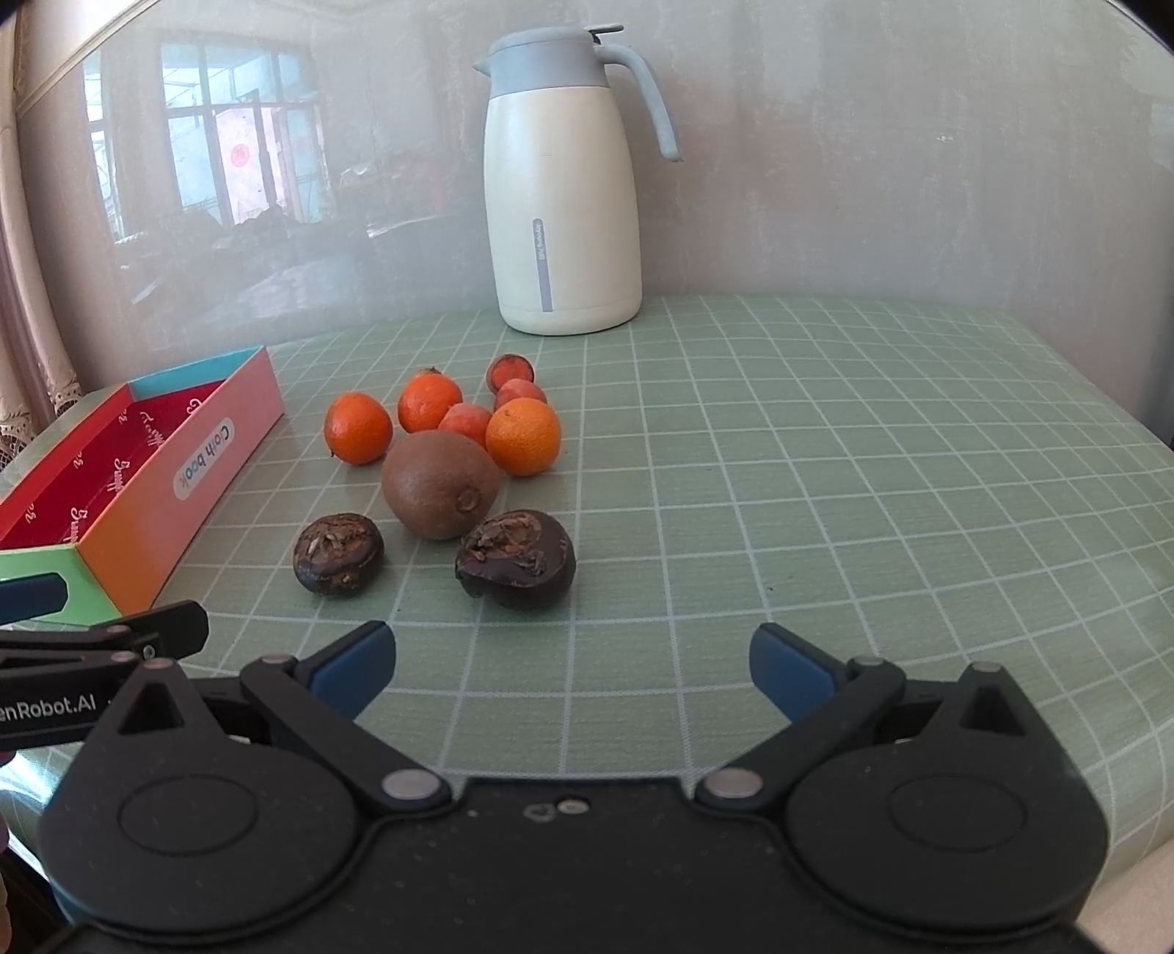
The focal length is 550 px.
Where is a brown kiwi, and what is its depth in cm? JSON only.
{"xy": [442, 481], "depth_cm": 22.6}
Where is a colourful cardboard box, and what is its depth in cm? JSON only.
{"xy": [111, 508], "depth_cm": 19.8}
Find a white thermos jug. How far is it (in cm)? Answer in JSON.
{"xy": [560, 187], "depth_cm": 37.3}
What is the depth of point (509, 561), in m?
0.197
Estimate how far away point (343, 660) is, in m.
0.100
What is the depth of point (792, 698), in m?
0.103
